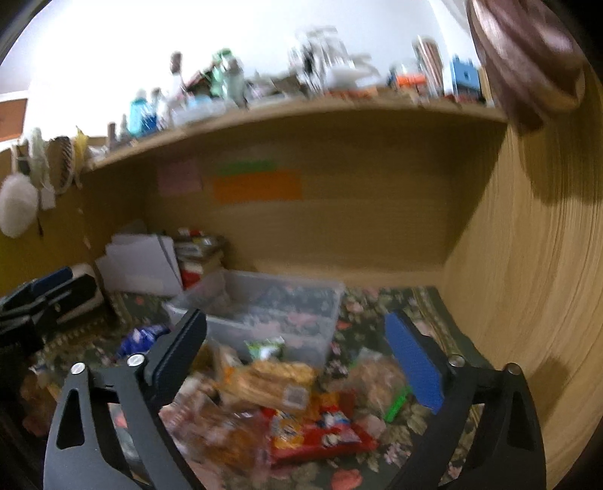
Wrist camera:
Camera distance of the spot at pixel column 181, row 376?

It's about 0.074 m away.

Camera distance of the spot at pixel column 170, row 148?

It's about 0.339 m away.

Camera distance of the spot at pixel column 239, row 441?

It's about 0.155 m away.

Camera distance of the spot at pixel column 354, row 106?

It's about 0.208 m away.

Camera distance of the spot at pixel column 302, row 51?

It's about 0.323 m away.

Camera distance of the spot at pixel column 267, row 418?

It's about 0.198 m away.

